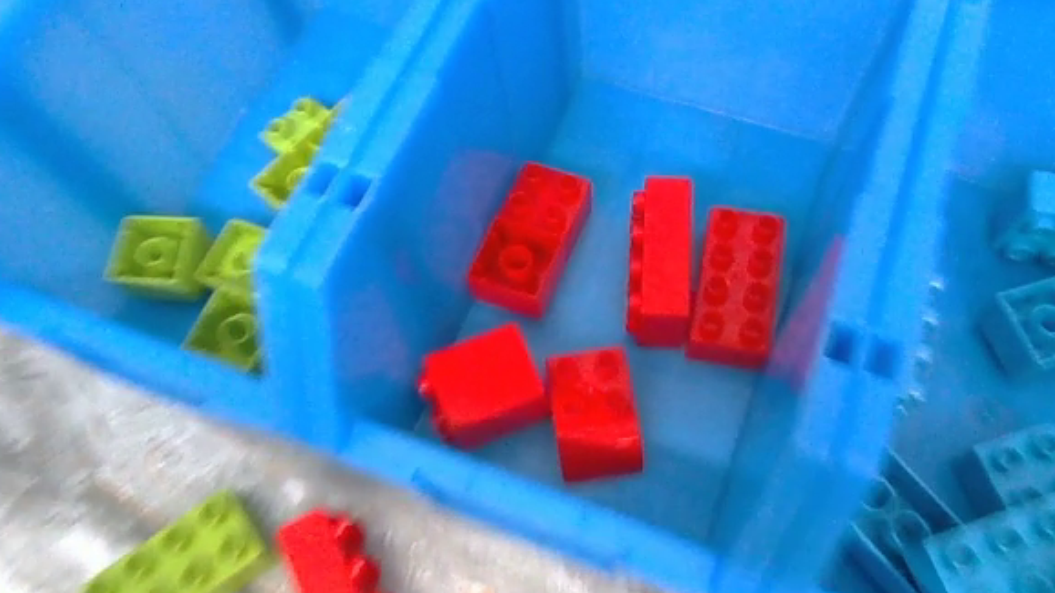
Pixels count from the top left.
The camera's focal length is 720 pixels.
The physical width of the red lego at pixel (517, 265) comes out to 0.035 m.
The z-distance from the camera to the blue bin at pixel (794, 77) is 0.299 m.
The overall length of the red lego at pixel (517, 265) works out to 0.066 m.
